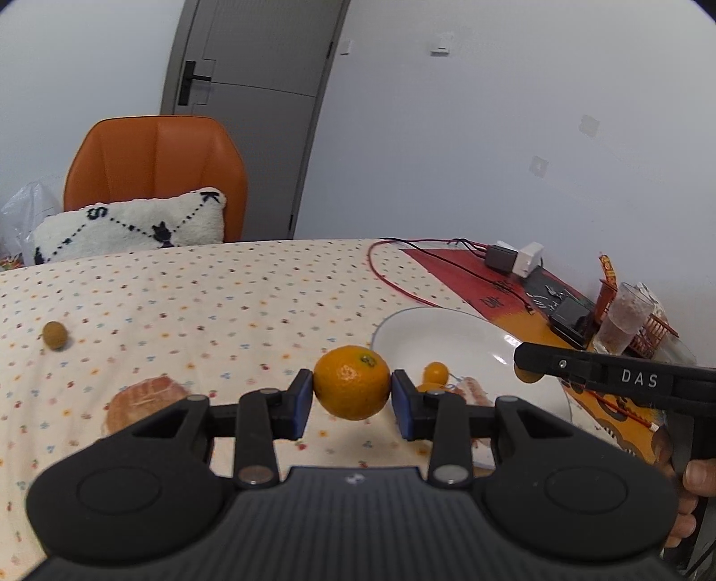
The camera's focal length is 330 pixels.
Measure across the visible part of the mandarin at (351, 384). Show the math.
Actual size ≈ 3.5 cm
Opposite edges: (351, 345), (351, 420)
Size in the image = 420 − 345 = 75 px
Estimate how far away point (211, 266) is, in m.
0.401
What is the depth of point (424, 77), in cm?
106.9
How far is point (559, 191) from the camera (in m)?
0.752
